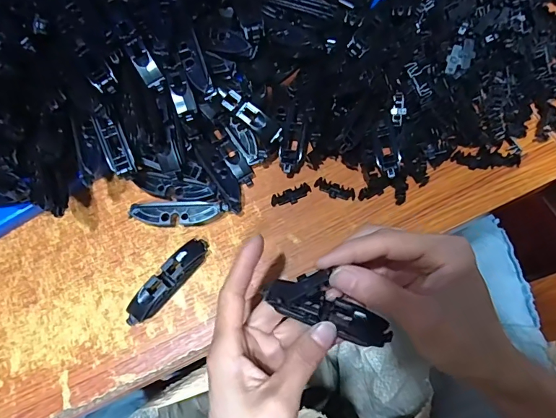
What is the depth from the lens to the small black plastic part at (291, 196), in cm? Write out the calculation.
Edges: (270, 203), (310, 188)
Actual size parallel to the image plane ≈ 3.7 cm
Apparent size = √((310 − 270)² + (203 − 188)²) = 43 px
Focal length ≈ 400 px
Distance = focal length × actual size / apparent size = 400 × 3.7 / 43 = 34.4 cm
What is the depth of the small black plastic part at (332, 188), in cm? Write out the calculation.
Edges: (314, 183), (355, 197)
Actual size parallel to the image plane ≈ 3.8 cm
Apparent size = √((355 − 314)² + (197 − 183)²) = 43 px
Distance = focal length × actual size / apparent size = 400 × 3.8 / 43 = 35.3 cm
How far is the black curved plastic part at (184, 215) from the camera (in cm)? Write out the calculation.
Edges: (129, 210), (228, 210)
Actual size parallel to the image plane ≈ 8.3 cm
Apparent size = 228 − 129 = 99 px
Distance = focal length × actual size / apparent size = 400 × 8.3 / 99 = 33.5 cm
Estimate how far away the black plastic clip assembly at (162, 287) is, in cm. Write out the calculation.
Edges: (205, 240), (127, 324)
Actual size parallel to the image plane ≈ 9.0 cm
Apparent size = √((205 − 127)² + (324 − 240)²) = 115 px
Distance = focal length × actual size / apparent size = 400 × 9.0 / 115 = 31.3 cm
